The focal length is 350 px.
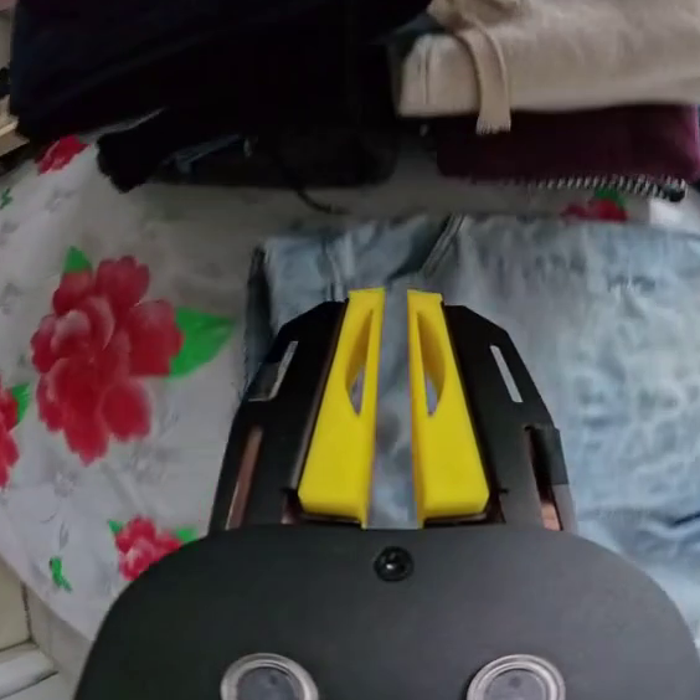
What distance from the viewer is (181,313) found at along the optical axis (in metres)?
0.256

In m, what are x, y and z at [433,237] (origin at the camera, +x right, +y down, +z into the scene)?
(0.064, -0.087, 0.254)

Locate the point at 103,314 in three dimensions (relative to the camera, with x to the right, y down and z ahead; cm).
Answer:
(-21.2, -2.2, 26.0)

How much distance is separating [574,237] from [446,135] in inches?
5.68

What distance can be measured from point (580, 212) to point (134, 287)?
401 mm

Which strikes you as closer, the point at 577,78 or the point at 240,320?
the point at 577,78

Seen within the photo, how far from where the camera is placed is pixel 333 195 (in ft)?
0.891

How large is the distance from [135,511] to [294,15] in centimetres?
32.5

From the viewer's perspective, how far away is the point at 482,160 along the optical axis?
210 millimetres

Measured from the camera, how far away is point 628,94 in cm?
13.0

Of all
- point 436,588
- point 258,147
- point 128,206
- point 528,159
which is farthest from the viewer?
point 128,206

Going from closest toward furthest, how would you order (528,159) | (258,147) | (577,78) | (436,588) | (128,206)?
1. (436,588)
2. (577,78)
3. (528,159)
4. (258,147)
5. (128,206)

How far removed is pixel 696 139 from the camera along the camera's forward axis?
0.134 meters

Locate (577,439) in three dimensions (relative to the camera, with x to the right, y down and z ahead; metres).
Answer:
(0.162, 0.072, 0.218)

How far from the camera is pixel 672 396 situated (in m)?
0.213

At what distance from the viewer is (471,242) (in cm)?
25.6

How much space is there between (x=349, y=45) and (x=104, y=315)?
0.274 m

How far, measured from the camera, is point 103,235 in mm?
278

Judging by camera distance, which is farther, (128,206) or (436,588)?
(128,206)

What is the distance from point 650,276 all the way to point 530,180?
0.157 m

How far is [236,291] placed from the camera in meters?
0.257

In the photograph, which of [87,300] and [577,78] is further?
[87,300]
